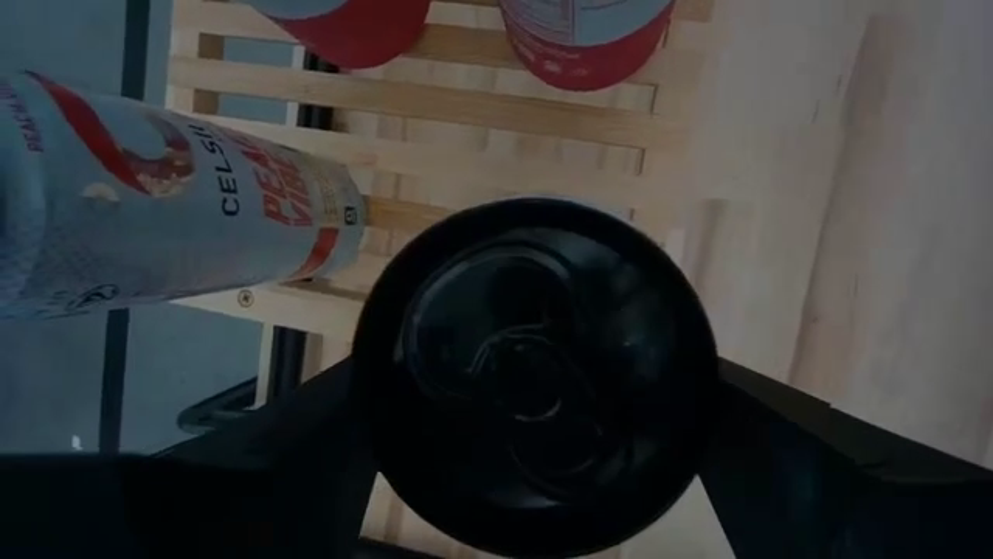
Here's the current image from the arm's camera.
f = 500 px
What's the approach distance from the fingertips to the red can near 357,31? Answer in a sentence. Along the tool axis, the red can near 357,31 sits beyond the tool tip by 0.116m.
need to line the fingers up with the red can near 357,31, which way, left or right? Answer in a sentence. To reach the red can near 357,31, the hand has to go left.
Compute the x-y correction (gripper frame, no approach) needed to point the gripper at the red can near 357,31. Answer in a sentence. To center the red can near 357,31 on the tool axis, the gripper moves 0.065m to the left and 0.081m up.
